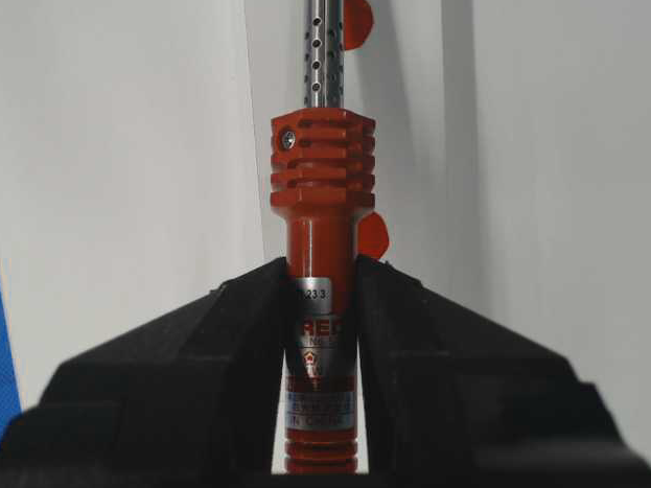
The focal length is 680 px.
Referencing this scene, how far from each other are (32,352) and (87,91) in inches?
3.66

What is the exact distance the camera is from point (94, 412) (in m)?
0.073

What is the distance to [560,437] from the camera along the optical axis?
7.1 centimetres

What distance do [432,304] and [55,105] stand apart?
16.8 centimetres

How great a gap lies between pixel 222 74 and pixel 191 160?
3.0cm

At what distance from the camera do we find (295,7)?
0.207 meters

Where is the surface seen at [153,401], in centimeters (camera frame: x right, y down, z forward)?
(-1.9, 1.8, 7.5)

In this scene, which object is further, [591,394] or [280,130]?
[280,130]

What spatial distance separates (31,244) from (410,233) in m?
0.129

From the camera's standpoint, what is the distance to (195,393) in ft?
0.251

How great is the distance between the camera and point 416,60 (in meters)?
0.218

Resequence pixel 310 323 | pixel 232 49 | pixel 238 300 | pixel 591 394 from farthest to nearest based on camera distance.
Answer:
1. pixel 232 49
2. pixel 310 323
3. pixel 238 300
4. pixel 591 394

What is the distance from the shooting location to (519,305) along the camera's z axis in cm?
23.1

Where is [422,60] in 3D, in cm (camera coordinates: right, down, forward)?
(3.1, -5.9, 21.8)

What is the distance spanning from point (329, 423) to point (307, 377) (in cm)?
1.1

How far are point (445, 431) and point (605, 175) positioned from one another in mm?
177

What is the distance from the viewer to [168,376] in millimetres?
80

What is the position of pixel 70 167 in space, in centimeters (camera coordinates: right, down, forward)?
(-8.6, -2.6, 22.9)

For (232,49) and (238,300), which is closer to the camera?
(238,300)

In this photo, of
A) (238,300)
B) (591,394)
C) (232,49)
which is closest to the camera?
(591,394)

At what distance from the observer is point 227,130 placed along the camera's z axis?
224mm

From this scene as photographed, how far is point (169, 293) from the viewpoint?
0.234 m

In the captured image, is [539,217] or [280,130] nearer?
[280,130]
